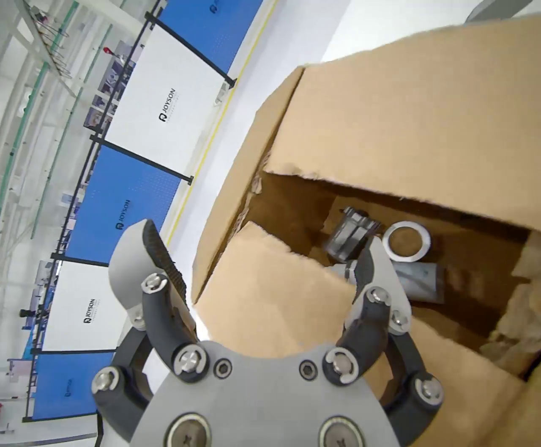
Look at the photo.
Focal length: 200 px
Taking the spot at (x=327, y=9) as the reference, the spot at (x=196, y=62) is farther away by 0.74 meters.
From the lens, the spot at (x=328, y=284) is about 0.14 meters away.
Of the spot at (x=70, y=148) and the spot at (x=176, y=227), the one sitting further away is the spot at (x=70, y=148).
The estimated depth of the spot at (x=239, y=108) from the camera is 2.35 meters.
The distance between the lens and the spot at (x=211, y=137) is 2.71 meters.
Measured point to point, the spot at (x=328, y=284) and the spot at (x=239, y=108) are 2.66 meters apart.
